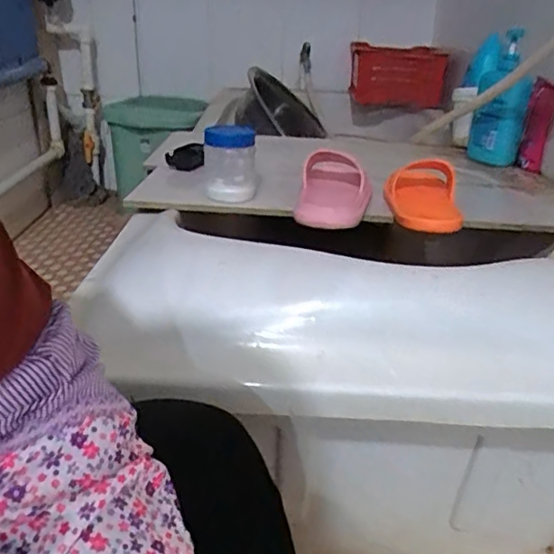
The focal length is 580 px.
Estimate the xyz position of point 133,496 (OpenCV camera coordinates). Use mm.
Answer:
(-71, 109, 289)

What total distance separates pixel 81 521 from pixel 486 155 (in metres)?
1.052

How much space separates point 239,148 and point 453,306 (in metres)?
0.384

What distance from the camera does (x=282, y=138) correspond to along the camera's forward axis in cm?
131.4

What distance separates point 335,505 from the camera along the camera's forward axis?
2.252 feet

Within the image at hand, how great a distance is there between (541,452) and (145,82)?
5.162 feet

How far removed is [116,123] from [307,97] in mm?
586

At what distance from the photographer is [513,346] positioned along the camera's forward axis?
1.636ft

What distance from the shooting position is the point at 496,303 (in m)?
0.514

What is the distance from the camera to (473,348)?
50.0cm

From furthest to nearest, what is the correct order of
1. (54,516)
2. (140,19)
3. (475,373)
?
(140,19)
(475,373)
(54,516)

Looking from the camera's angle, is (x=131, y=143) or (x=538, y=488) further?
(x=131, y=143)

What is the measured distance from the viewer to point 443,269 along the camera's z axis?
21.16 inches

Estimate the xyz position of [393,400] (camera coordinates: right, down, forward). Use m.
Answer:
(0.099, 0.104, 0.493)

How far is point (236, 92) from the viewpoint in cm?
173.7

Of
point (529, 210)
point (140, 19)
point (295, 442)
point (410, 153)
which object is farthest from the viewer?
point (140, 19)

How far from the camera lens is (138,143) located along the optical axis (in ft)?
5.638

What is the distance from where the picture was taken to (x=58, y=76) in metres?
1.769

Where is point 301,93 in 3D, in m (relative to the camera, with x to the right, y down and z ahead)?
(0.077, -0.569, 1.801)

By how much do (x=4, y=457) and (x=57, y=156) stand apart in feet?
5.617

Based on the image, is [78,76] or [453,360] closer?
[453,360]

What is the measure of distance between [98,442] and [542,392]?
0.373 m
